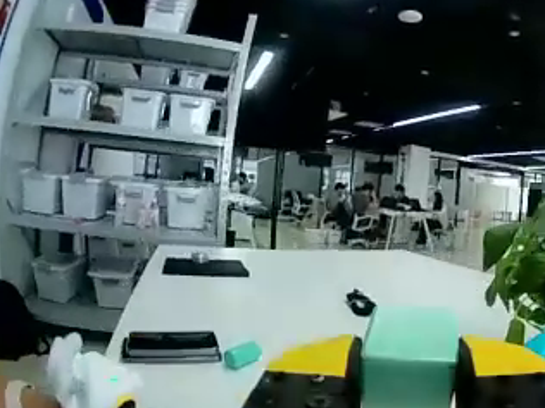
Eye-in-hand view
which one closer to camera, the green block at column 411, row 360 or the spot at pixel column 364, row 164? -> the green block at column 411, row 360
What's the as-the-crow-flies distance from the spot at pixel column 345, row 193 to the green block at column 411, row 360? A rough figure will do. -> approx. 21 feet
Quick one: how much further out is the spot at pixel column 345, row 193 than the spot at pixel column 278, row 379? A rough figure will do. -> approx. 21 feet
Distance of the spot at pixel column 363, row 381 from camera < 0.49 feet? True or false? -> true
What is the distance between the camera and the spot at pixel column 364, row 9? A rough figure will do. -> approx. 10 feet
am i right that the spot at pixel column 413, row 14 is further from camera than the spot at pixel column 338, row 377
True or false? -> true
